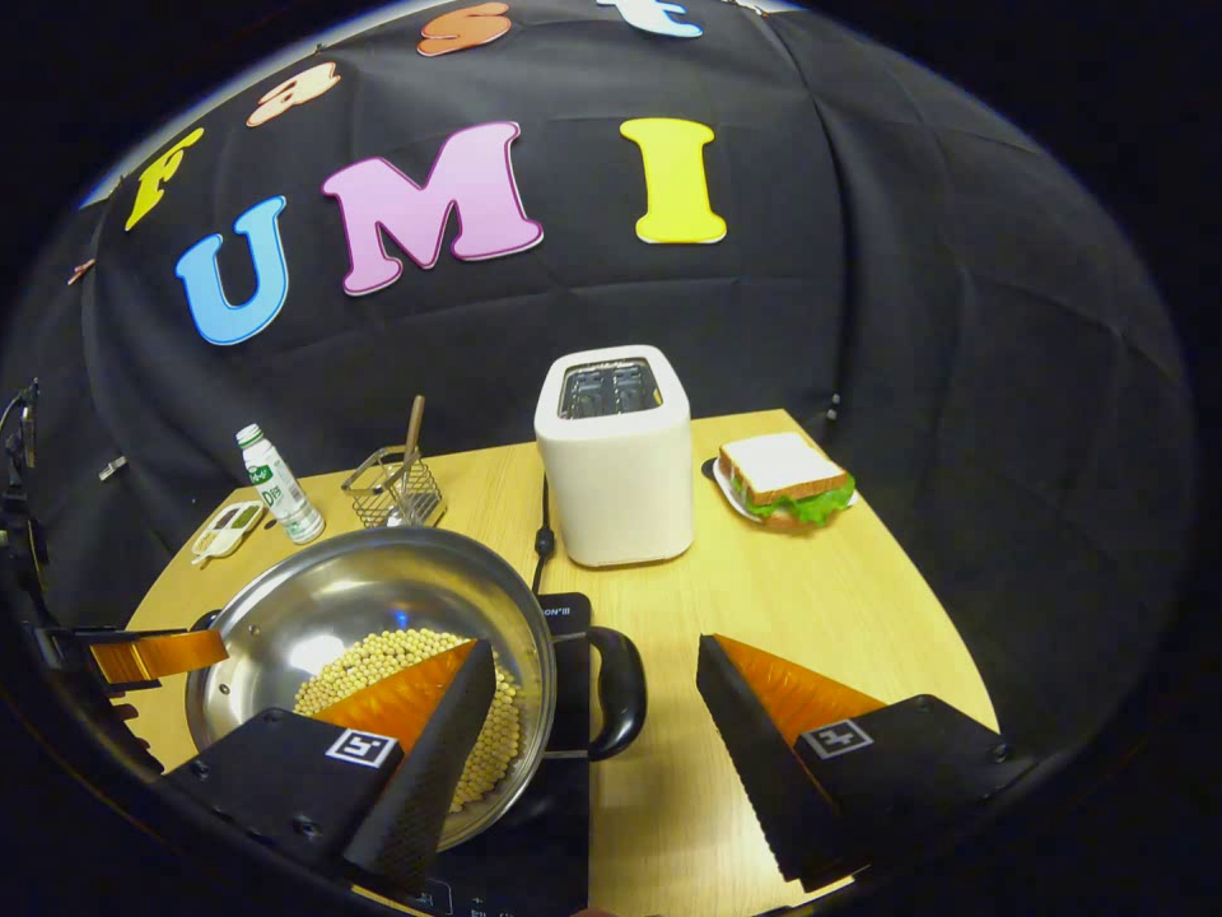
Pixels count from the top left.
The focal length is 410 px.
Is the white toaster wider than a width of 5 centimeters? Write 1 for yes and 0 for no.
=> 1
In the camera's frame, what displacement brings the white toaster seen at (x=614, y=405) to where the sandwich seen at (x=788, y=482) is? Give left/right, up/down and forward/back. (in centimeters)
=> right 16.1, down 6.9, forward 2.5
